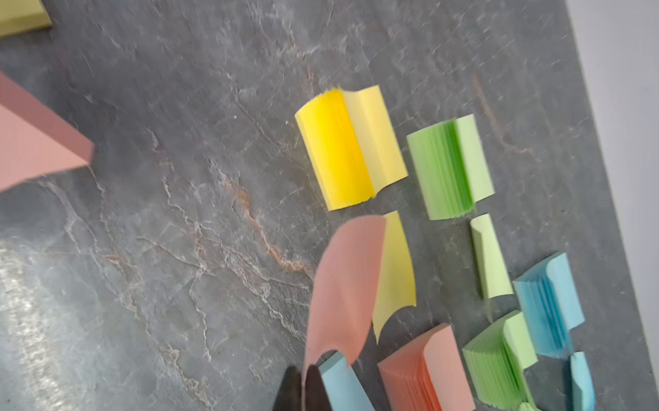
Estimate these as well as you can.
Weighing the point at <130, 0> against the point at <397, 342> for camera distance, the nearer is the point at <130, 0>.
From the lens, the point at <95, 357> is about 6.5 inches away.
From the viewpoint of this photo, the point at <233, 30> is 8.7 inches away.
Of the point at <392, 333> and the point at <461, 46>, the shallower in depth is the point at <392, 333>.
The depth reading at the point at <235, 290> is 8.1 inches.
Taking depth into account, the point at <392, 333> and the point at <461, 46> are 10.7 inches apart.
